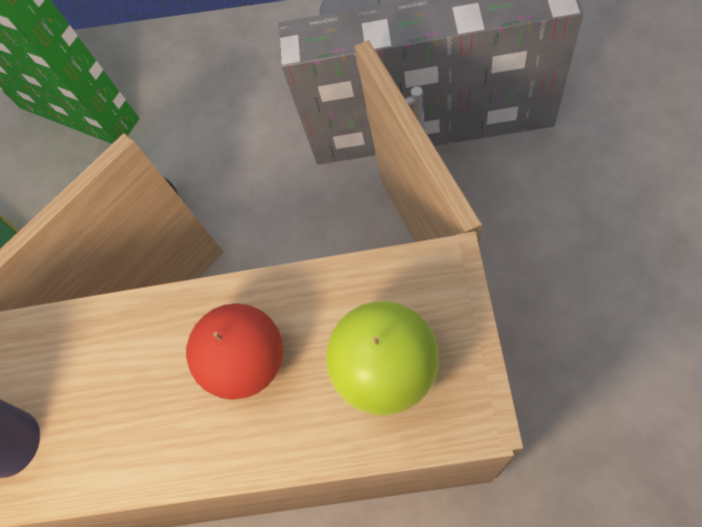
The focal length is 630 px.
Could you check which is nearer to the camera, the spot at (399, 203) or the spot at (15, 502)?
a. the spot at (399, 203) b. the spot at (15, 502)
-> b
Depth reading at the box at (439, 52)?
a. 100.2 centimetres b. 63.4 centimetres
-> b
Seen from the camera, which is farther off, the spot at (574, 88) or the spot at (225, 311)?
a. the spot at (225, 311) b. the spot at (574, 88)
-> b
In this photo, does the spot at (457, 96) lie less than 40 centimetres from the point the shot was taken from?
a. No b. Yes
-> a
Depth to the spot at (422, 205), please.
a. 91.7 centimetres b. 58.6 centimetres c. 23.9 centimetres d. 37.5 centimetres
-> b
